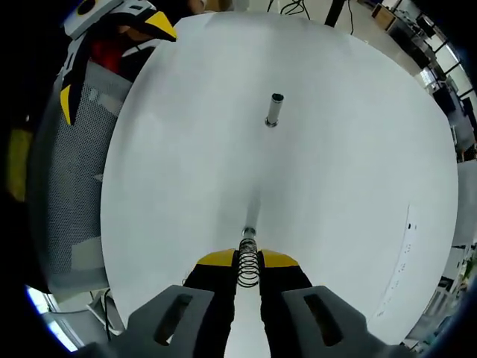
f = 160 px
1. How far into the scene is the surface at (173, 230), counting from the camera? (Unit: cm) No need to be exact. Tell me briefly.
The camera sees the surface at (173, 230) at a depth of 18 cm.
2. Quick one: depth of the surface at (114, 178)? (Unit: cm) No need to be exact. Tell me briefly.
The z-distance from the camera to the surface at (114, 178) is 19 cm.
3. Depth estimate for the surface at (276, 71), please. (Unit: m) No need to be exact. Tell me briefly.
The range from the camera to the surface at (276, 71) is 0.20 m.
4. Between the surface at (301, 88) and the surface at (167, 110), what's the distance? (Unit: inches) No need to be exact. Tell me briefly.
The distance of the surface at (301, 88) from the surface at (167, 110) is about 8 in.
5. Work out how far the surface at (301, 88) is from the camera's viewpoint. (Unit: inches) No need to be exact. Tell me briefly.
Measured from the camera, the surface at (301, 88) is 8 in away.
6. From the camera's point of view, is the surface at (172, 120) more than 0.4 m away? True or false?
False
